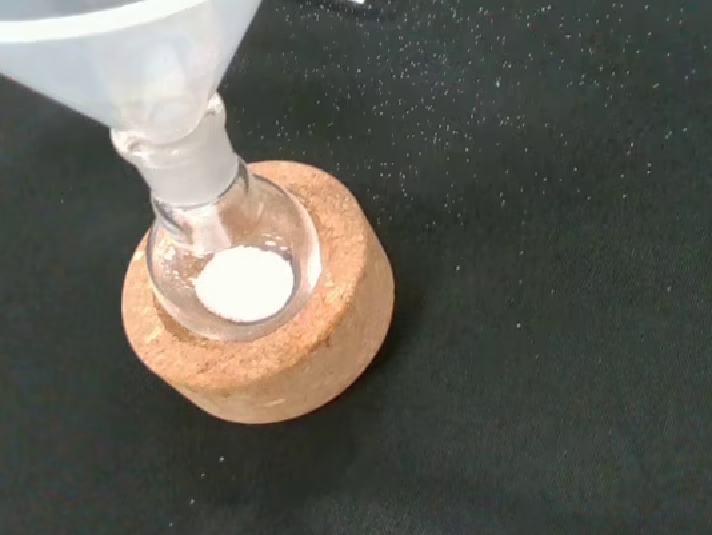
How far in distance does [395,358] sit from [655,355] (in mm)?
73

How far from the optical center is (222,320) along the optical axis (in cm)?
22.9

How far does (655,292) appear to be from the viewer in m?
0.229

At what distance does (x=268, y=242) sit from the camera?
0.225 m

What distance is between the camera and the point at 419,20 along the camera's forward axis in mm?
317

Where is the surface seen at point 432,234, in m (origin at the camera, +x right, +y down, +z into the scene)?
(0.025, -0.011, 0.263)

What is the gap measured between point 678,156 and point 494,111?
64 millimetres

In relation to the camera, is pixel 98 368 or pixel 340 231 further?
pixel 98 368

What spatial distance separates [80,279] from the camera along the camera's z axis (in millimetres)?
298

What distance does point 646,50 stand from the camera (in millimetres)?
276

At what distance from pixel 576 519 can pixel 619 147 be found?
11.9cm

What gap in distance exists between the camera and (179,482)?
24.3 centimetres

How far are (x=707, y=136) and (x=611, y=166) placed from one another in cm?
3.0

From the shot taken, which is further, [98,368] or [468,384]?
[98,368]

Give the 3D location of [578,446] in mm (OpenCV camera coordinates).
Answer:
(58, 47, 214)

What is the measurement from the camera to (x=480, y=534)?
0.209 m

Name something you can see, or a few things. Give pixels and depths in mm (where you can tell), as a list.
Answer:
- cork ring (319, 335)
- little white powder (244, 283): 226 mm
- small round-bottom flask (224, 235): 216 mm
- clear funnel (111, 27)
